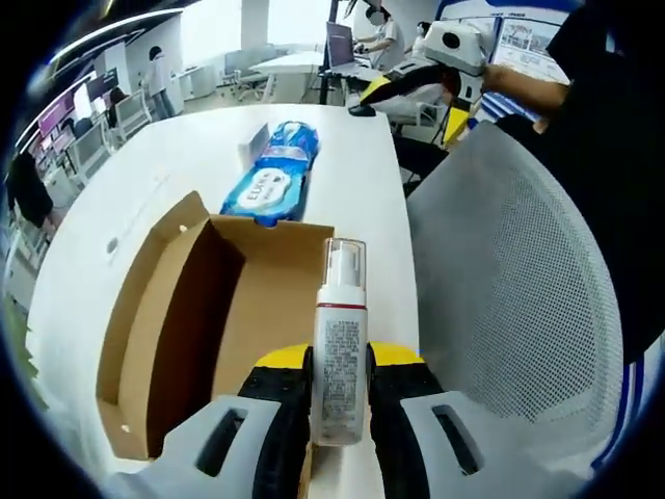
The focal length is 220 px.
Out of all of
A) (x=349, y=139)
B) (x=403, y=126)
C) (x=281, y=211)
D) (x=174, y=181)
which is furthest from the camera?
(x=403, y=126)

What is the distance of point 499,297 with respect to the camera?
0.670 ft

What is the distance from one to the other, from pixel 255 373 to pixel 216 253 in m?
0.21

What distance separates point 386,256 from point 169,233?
337mm

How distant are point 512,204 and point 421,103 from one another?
165.5cm

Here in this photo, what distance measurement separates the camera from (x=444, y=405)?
0.167 feet

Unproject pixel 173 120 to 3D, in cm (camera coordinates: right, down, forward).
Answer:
(-75.8, -57.4, 64.5)

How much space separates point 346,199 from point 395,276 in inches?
6.57

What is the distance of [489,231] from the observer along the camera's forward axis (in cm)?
24.0

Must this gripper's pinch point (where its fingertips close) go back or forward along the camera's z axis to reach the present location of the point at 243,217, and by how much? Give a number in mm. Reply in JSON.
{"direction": "forward", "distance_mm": 98}

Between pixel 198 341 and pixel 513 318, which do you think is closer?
pixel 513 318

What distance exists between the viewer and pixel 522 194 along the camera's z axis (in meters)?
0.20

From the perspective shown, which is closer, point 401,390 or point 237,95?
point 401,390

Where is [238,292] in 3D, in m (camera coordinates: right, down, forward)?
(-0.136, 0.061, 0.265)

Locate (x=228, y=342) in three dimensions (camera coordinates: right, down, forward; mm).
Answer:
(-138, 117, 225)

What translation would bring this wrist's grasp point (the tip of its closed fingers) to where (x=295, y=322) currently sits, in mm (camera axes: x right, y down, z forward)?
(-52, 42, 128)

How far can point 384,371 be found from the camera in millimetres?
79

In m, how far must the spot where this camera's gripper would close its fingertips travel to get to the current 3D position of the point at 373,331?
0.15

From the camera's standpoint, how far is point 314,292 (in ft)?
0.91

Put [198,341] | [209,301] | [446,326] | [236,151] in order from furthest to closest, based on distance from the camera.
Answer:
[236,151] > [446,326] > [209,301] > [198,341]

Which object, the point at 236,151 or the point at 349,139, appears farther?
the point at 349,139

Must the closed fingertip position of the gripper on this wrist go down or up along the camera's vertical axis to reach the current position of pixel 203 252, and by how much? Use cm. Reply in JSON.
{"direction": "up", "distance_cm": 4.5}

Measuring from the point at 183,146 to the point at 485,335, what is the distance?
2.695 feet

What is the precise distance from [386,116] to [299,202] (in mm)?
533

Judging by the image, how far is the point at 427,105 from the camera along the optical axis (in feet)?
4.57

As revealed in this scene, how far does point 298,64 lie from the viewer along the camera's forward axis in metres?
1.52

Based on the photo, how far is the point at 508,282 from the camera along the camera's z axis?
0.655 feet
